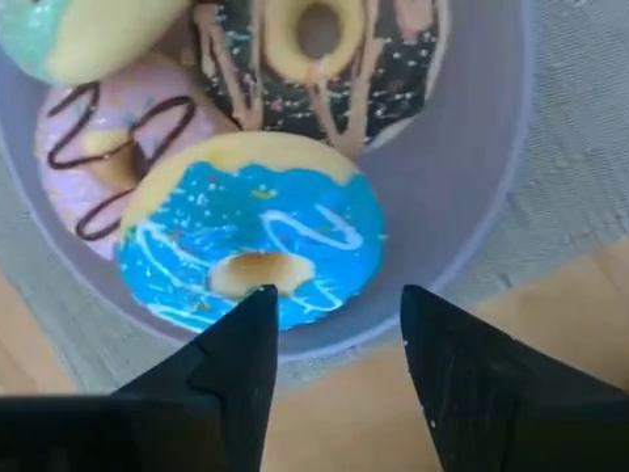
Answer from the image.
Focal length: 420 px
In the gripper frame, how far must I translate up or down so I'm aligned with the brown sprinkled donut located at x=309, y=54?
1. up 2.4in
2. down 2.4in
1. up 2.4in
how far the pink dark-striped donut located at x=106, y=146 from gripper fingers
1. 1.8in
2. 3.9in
2. 3.9in
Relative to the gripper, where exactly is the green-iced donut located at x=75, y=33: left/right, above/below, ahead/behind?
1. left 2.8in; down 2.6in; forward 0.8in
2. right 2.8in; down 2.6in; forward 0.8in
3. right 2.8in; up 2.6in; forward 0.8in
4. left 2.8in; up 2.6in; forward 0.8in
4. left 2.8in; up 2.6in; forward 0.8in
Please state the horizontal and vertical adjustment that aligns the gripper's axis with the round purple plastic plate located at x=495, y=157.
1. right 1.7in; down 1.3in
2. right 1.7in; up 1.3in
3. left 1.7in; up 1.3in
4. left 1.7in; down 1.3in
2. right 1.7in; up 1.3in
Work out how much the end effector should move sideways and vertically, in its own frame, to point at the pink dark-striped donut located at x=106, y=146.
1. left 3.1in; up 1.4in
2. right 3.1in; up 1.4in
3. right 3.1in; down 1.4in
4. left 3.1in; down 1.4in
1. left 3.1in; up 1.4in
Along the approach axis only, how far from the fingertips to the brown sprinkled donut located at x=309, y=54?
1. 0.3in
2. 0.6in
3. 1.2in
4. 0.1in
3. 1.2in
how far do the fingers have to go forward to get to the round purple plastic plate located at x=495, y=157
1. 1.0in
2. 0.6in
1. 1.0in
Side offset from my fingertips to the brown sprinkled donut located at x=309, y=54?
Left 0.4in.
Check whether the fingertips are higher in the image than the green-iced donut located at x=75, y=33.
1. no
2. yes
1. no
